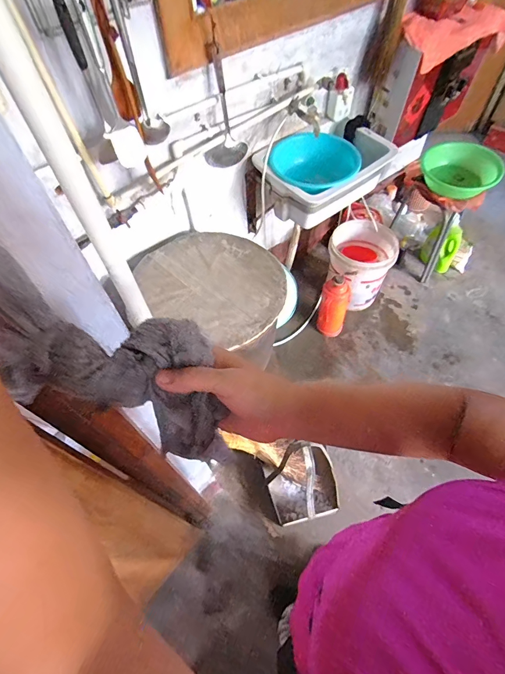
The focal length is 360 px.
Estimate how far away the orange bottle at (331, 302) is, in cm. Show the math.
Opposite edges: (340, 275), (327, 337)
True size ≈ 29.0 cm
Size in the image = √((340 − 327)² + (337 − 275)²) = 63 px
Depth = focal length × true size ÷ size in the image = 360 × 29.0 ÷ 63 = 165.7 cm
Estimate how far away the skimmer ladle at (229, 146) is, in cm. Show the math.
Opposite edges: (210, 10), (207, 164)
True size ≈ 48.4 cm
Size in the image = √((210 − 207)² + (164 − 10)²) = 154 px
Depth = focal length × true size ÷ size in the image = 360 × 48.4 ÷ 154 = 113.1 cm
